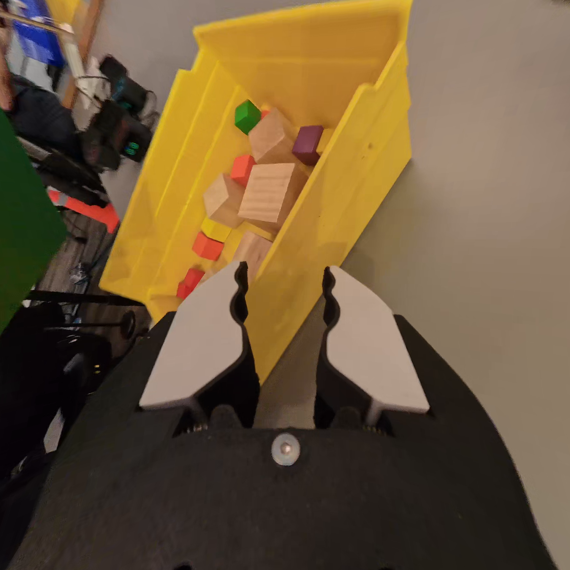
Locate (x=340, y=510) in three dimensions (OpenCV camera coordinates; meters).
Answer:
(0.010, 0.039, 0.042)

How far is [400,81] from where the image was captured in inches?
4.86

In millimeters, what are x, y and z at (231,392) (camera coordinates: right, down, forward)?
(-16, 31, 69)

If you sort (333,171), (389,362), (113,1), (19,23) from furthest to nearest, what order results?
(19,23) > (113,1) > (333,171) > (389,362)

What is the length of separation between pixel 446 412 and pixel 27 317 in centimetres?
62.1

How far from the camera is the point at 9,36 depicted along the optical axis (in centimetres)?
105.8

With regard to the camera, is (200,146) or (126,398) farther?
(200,146)

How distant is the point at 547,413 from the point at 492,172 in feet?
0.480

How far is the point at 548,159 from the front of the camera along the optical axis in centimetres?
14.2

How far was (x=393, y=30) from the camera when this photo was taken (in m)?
0.113

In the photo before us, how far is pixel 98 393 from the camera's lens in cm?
6.3

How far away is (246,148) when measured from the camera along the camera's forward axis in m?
0.282

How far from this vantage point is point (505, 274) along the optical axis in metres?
0.147

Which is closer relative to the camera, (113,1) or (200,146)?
(200,146)

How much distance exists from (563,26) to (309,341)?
0.268m

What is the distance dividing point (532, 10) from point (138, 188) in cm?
33.6

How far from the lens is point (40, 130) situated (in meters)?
1.483

